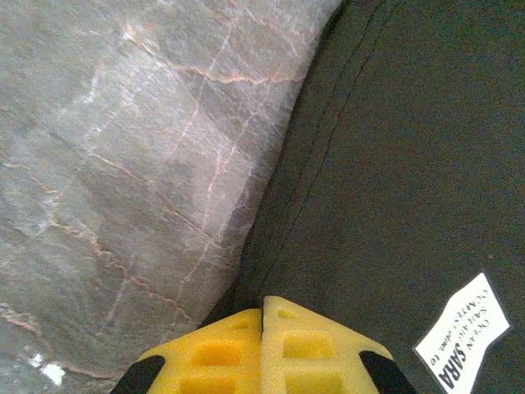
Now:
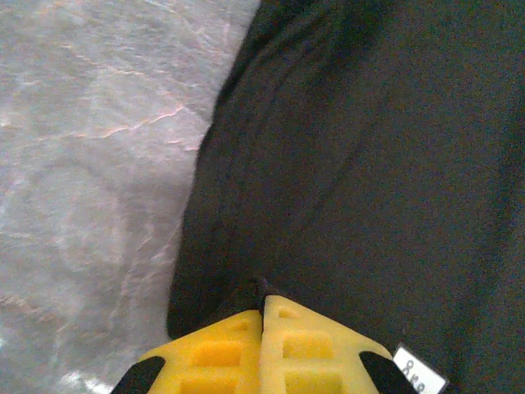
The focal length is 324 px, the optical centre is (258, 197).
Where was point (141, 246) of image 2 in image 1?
[233, 211]
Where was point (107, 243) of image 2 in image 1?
[200, 198]
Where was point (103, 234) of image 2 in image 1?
[198, 187]
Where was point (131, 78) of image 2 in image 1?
[266, 29]
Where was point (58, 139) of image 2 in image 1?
[179, 70]
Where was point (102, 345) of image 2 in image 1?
[165, 312]
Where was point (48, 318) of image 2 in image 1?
[117, 265]
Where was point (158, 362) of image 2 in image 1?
on the gripper
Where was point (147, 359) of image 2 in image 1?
on the gripper
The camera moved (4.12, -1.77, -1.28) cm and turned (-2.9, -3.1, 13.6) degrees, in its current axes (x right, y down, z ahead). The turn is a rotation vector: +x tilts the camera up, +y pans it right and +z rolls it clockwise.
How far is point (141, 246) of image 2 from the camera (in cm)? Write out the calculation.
Same point in image 1: (233, 211)
Lens distortion: small
With the camera's turn undone = (233, 211) rotated by (2.9, 3.1, -13.6) degrees = (252, 198)
Disparity in x = 252 - 141 = 111 px
Pixels from centre = 252 - 258 = -6 px
Depth = (focal length * move right - pixels from centre * move ahead) / disparity = (324 * 4.12 - (-6) * (-1.28)) / 111 = (1334.88 - 7.68) / 111 = 1327.2 / 111 = 12.0 cm
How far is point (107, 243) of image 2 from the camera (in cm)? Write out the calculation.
Same point in image 1: (200, 198)
Lens distortion: small
With the camera's turn undone = (200, 198) rotated by (2.9, 3.1, -13.6) degrees = (218, 193)
Disparity in x = 218 - 107 = 111 px
Pixels from centre = 218 - 258 = -40 px
Depth = (focal length * move right - pixels from centre * move ahead) / disparity = (324 * 4.12 - (-40) * (-1.28)) / 111 = (1334.88 - 51.2) / 111 = 1283.68 / 111 = 11.6 cm
